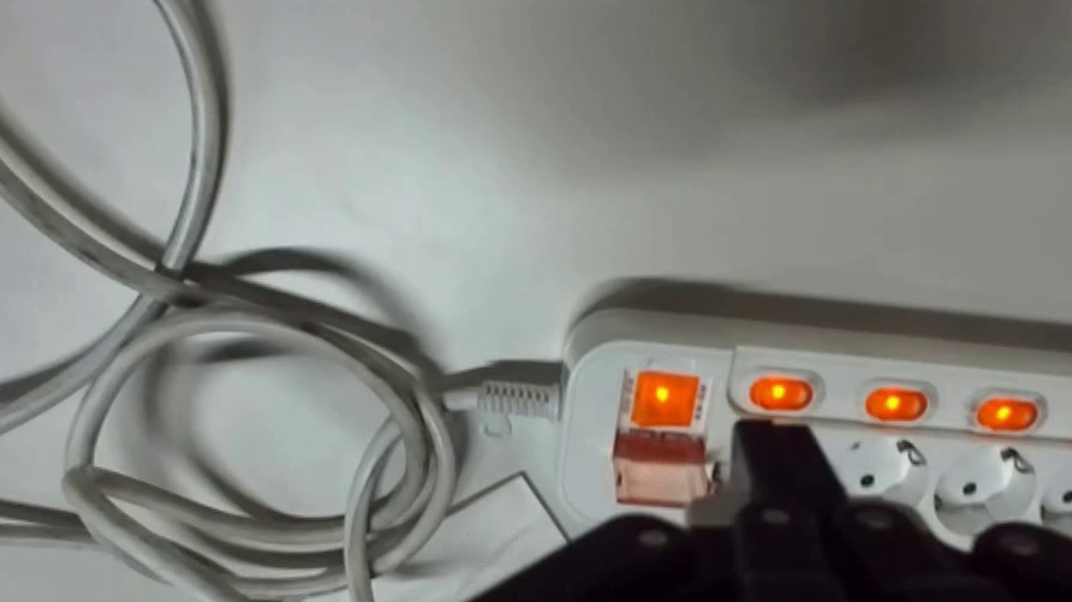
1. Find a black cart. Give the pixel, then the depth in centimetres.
no black cart in this image
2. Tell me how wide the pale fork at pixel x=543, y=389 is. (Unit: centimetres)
not found
